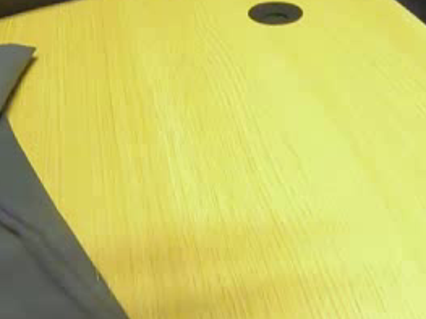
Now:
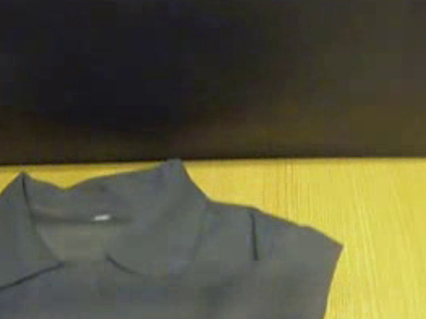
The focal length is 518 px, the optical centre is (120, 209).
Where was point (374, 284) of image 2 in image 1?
[65, 70]
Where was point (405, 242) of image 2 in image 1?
[96, 41]
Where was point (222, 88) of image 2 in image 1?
out of view
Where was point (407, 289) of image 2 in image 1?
[89, 68]
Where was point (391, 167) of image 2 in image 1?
[88, 1]
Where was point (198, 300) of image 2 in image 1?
out of view
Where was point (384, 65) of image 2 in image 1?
out of view
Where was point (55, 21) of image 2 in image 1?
out of view
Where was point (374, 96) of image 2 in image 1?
out of view
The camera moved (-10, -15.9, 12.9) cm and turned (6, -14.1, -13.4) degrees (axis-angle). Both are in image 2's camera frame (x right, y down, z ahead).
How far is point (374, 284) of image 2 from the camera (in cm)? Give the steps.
Same point in image 1: (65, 70)
Lens distortion: too large to triangulate
Estimated depth ≈ 35.9 cm
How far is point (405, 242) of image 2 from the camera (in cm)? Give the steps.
Same point in image 1: (96, 41)
Lens distortion: too large to triangulate
Estimated depth ≈ 38.2 cm
